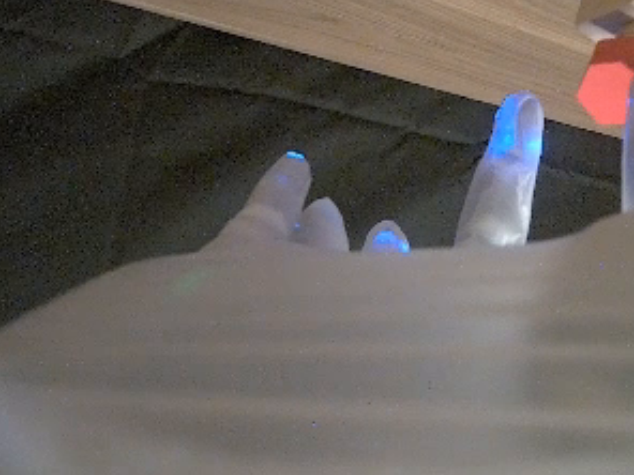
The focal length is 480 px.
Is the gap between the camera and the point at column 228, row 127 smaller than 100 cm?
yes
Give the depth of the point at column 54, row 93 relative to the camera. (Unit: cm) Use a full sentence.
From the lens, the point at column 54, row 93 is about 50.6 cm away.
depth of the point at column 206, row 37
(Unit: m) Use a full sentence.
In camera coordinates, the point at column 206, row 37 has a depth of 0.519 m.
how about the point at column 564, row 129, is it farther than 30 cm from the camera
yes
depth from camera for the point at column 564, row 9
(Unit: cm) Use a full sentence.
In this image, the depth of the point at column 564, row 9 is roughly 35.0 cm.
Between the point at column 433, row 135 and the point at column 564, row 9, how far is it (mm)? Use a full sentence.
The real-world distance between the point at column 564, row 9 and the point at column 433, row 135 is approximately 229 mm.
